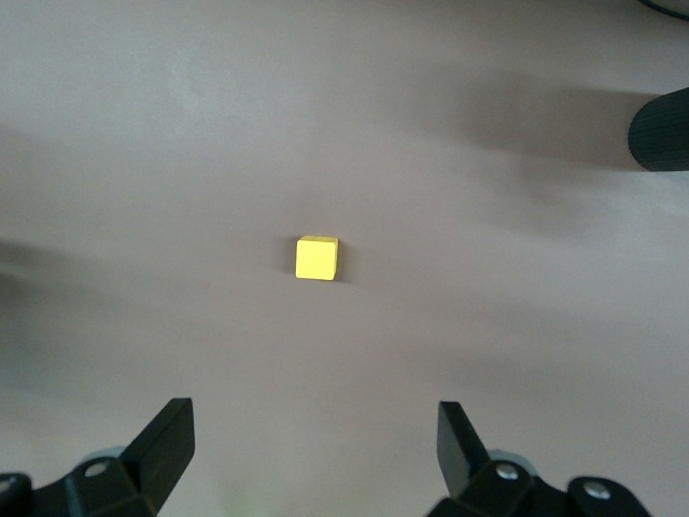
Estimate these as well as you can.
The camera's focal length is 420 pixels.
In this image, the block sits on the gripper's left.
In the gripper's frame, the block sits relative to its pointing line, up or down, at 2.6 cm up.
